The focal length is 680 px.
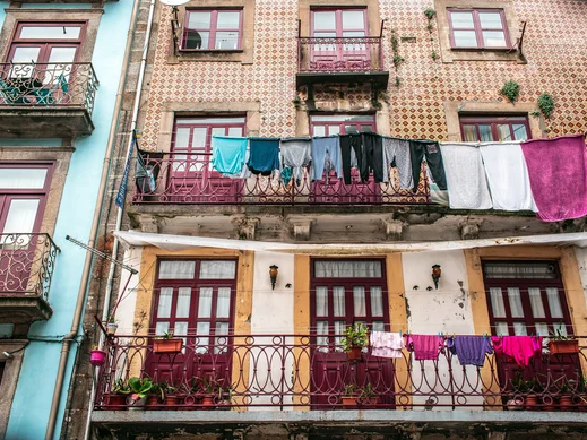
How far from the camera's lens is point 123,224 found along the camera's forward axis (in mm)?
11635

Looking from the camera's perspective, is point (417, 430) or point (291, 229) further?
point (291, 229)

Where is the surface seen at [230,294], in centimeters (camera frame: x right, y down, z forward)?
(-102, 120, 1099)

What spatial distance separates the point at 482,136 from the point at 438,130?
0.85 meters

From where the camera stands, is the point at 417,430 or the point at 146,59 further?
the point at 146,59

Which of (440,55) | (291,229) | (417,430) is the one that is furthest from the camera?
(440,55)

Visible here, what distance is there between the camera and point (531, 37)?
13.6 metres

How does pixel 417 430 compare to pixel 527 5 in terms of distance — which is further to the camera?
pixel 527 5

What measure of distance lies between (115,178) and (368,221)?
4.51 metres

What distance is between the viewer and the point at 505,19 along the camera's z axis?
13859 millimetres

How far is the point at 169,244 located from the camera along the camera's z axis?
1096 centimetres

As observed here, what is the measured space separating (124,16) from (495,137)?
775 cm

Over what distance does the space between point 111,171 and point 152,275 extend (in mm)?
2238

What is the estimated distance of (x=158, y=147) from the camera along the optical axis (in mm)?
12351

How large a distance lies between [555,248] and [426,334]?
2.76 m

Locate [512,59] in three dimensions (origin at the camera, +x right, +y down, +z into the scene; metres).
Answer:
(4.30, -3.14, 13.29)

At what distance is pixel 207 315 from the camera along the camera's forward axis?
1082 cm

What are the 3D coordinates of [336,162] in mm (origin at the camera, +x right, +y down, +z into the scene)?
(695, -931, 11008)

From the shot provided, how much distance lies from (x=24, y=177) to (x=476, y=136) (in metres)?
8.14

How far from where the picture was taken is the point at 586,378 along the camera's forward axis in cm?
986

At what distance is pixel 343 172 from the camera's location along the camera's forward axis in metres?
11.0

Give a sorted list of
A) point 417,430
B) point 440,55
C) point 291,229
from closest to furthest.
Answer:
1. point 417,430
2. point 291,229
3. point 440,55

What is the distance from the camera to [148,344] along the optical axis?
34.4 feet
